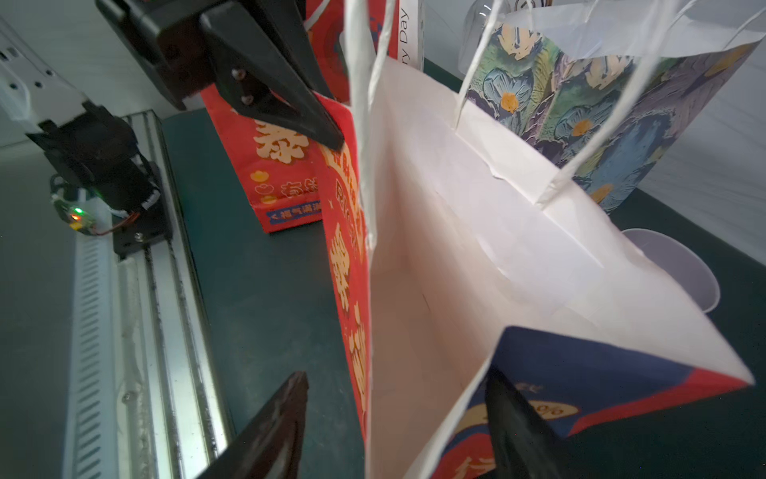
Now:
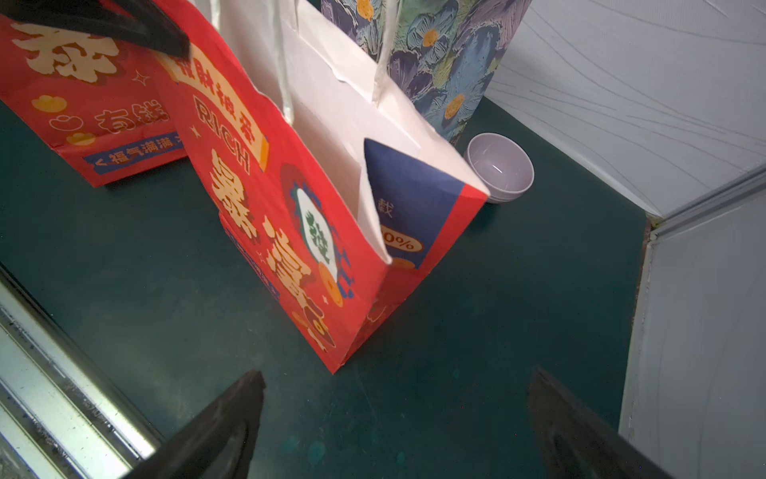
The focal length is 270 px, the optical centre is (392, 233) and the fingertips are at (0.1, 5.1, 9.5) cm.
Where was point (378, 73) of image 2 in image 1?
[559, 176]
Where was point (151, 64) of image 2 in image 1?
[316, 152]
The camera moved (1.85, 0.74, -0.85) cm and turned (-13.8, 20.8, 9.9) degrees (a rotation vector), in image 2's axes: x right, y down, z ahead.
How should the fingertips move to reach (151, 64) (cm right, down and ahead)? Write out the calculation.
Same point in image 1: (316, 152)
Lens distortion: small, but non-square pixels can throw off triangulation
Depth ≈ 18.9 cm
Right of the camera ≈ -17.0 cm
Down from the camera ≈ -11.1 cm
From the fingertips = (right, down, depth) - fingertips = (-17.0, -11.1, 18.9) - (0.1, 5.1, 9.5) = (-17.1, -16.2, 9.4) cm
Between the fingers? no
